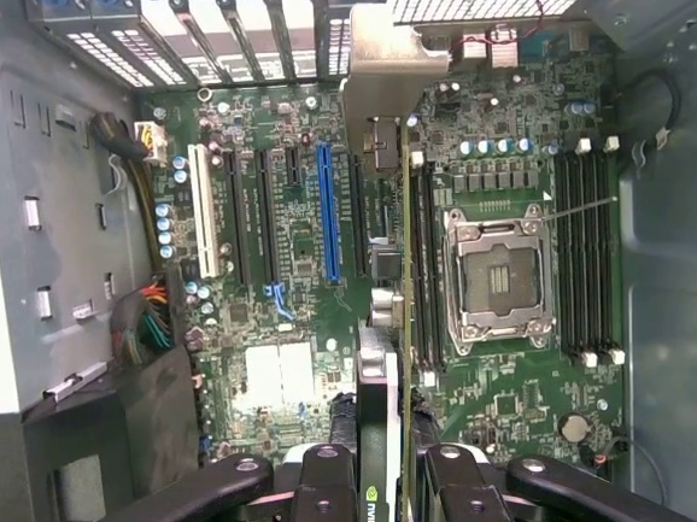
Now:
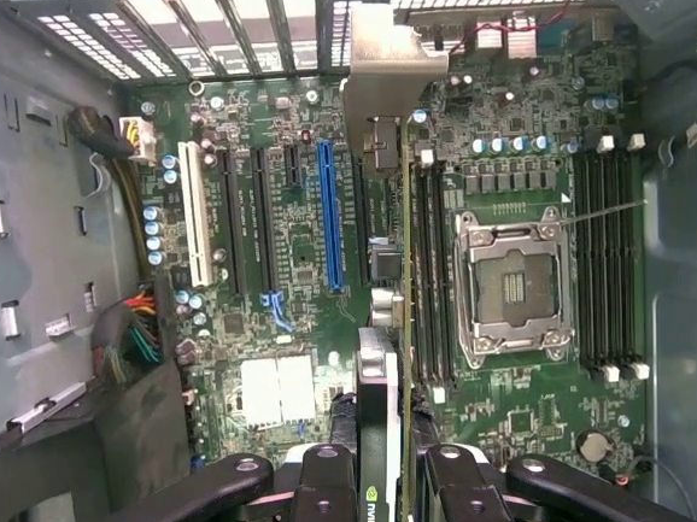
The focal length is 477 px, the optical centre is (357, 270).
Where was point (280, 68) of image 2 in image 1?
[282, 75]
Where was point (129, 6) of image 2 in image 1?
[148, 24]
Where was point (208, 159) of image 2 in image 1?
[215, 160]
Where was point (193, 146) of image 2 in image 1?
[201, 148]
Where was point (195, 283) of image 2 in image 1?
[204, 275]
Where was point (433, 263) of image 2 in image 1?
[424, 257]
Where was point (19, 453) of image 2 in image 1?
[54, 419]
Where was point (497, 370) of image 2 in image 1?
[484, 357]
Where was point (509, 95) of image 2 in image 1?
[494, 101]
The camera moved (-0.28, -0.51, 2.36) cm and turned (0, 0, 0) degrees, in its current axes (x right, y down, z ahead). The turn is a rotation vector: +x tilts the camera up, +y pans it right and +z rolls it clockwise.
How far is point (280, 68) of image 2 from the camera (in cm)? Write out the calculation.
Match in image 1: (282, 75)
Lens distortion: small
With the camera's turn undone = (282, 75) rotated by (0, 0, 0) degrees = (282, 75)
Parallax in y = 75 - 68 = 7 px, too small to triangulate
Depth ~ 28.1 cm
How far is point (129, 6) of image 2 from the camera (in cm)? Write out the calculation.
Match in image 1: (148, 24)
Lens distortion: small
With the camera's turn undone = (148, 24) rotated by (0, 0, 0) degrees = (148, 24)
Parallax in x = 148 - 129 = 19 px
Pixels from centre = 148 - 357 = -209 px
Depth = (focal length * move right - pixels from centre * move ahead) / parallax = (477 * (-0.28) - (-209) * 2.36) / 19 = (-133.56 - (-493.24)) / 19 = 359.68 / 19 = 18.9 cm
